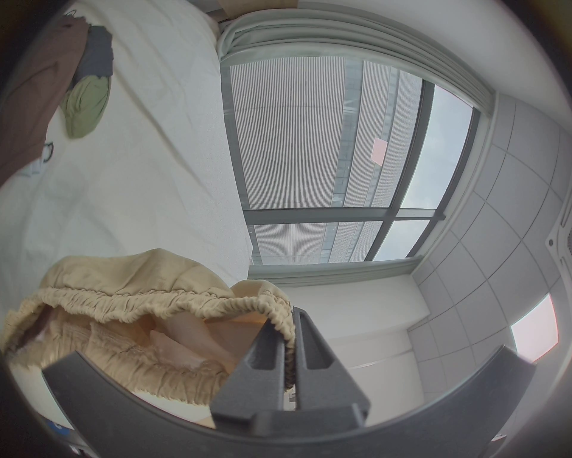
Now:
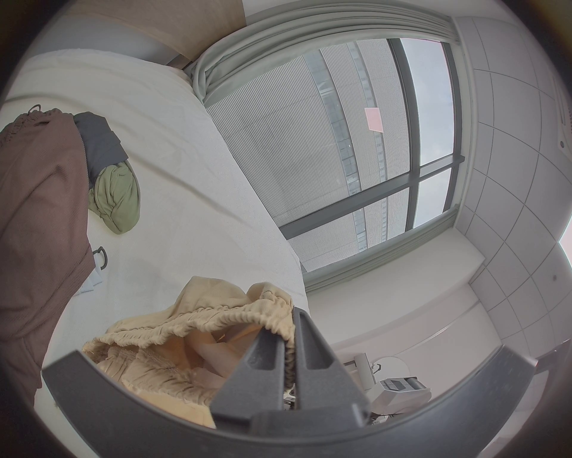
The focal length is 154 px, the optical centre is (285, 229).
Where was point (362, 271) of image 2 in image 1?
[311, 283]
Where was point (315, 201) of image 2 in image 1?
[289, 199]
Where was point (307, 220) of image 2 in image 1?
[275, 214]
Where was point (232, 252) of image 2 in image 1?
[174, 206]
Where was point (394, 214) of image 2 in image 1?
[361, 243]
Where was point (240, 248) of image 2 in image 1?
[186, 207]
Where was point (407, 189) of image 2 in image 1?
[380, 222]
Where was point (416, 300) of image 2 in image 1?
[353, 328]
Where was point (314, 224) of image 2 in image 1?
[279, 220]
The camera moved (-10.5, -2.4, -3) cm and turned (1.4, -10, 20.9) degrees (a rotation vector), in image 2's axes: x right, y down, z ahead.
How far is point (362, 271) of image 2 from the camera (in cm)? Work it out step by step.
Match in image 1: (311, 283)
Lens distortion: too large to triangulate
Estimated depth ≈ 195.8 cm
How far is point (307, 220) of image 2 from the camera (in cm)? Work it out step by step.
Match in image 1: (275, 214)
Lens distortion: small
Corrected for the turn = (275, 214) rotated by (-1.4, 10, -20.9) degrees = (297, 217)
Parallax in x = 297 - 307 = -10 px
Pixels from centre = 297 - 285 = 12 px
Depth = (focal length * move right - pixels from centre * move ahead) / parallax = (154 * (-10.5) - 12 * (-3)) / (-10) = (-1617 - (-36)) / (-10) = -1581 / (-10) = 158.1 cm
